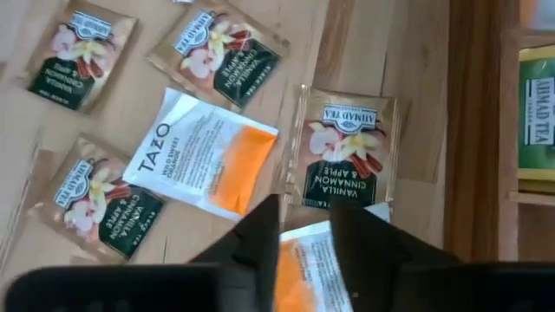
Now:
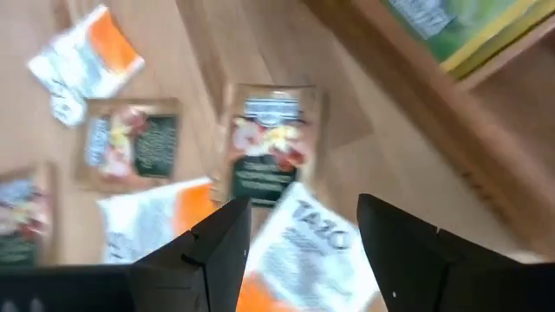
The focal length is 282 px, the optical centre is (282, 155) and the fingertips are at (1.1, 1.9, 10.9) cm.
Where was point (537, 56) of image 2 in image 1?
out of view
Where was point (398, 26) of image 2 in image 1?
[515, 119]
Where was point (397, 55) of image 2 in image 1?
[495, 140]
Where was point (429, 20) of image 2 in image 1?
[541, 131]
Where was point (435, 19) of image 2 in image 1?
[546, 135]
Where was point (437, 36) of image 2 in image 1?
[535, 147]
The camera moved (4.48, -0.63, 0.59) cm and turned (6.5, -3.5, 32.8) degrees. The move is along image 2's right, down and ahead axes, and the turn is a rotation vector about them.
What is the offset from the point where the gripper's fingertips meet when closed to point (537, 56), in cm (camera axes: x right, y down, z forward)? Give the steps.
Match in image 1: out of view, so can't triangulate
Depth ~ 14.2 cm
Right of the camera ~ 13.0 cm
Down from the camera ~ -5.1 cm
From the fingertips = (right, down, depth) - fingertips = (13.0, -5.1, 14.2) - (1.1, 1.9, 10.9) = (11.9, -7.0, 3.3) cm
Between the fingers? no
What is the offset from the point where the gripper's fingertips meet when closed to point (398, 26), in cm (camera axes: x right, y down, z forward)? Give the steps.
Match in image 1: (515, 119)
Lens distortion: small
With the camera's turn undone = (515, 119) rotated by (-6.5, 3.5, -32.8) degrees = (486, 22)
Shift in x = 486 - 398 = 88 px
Pixels from centre = 486 - 282 = 204 px
Depth = (focal length * move right - pixels from centre * move ahead) / shift = (282 * 4.48 - 204 * 0.59) / 88 = (1263.36 - 120.36) / 88 = 1143 / 88 = 13.0 cm
Right of the camera = (x - centre x) * depth / focal length = (398 - 282) * 13.0 / 282 = 5.3 cm
Down from the camera = (y - centre y) * depth / focal length = (26 - 155) * 13.0 / 282 = -5.9 cm
From the fingertips = (right, down, depth) - fingertips = (5.3, -5.9, 13.0) - (1.1, 1.9, 10.9) = (4.2, -7.8, 2.1) cm
Between the fingers? no
